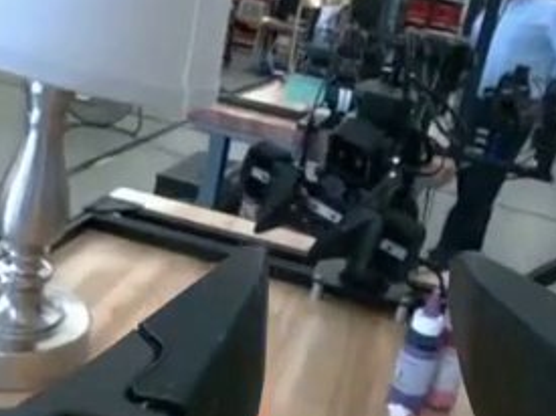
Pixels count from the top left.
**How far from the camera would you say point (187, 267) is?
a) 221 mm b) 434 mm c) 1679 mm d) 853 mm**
d) 853 mm

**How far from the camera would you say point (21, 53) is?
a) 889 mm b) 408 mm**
b) 408 mm

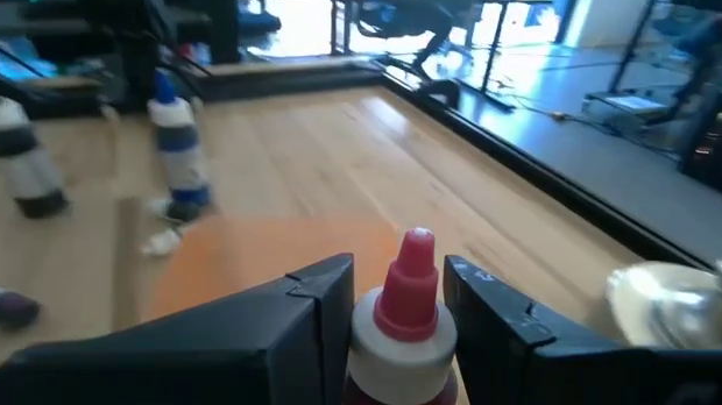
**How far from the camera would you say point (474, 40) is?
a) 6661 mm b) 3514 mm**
b) 3514 mm

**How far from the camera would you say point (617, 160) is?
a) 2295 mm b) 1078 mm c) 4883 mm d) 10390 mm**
a) 2295 mm

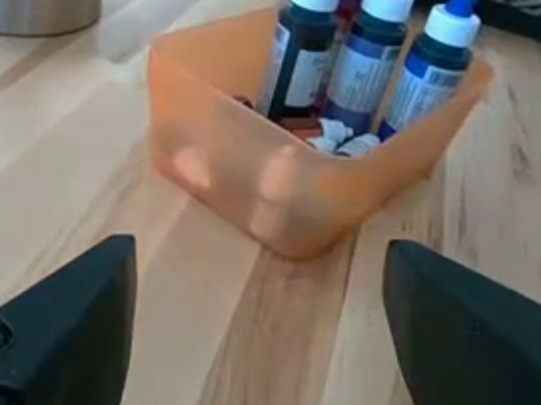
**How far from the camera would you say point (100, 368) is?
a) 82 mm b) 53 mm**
a) 82 mm

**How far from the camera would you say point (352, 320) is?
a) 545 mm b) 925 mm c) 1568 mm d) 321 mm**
d) 321 mm

